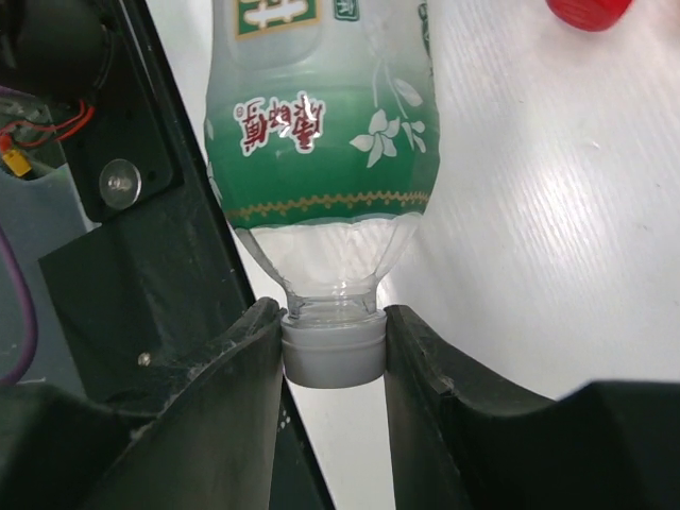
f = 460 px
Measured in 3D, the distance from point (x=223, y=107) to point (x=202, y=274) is 17.7 cm.
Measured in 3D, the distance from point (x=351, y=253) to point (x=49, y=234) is 27.3 cm.
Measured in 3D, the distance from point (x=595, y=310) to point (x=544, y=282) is 2.6 cm.
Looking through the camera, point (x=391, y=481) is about 24.4 cm away.
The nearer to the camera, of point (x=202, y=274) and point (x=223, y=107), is point (x=223, y=107).
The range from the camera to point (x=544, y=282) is 21.8 cm.
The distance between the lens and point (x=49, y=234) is 30.2 cm.
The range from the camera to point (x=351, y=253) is 11.1 cm.
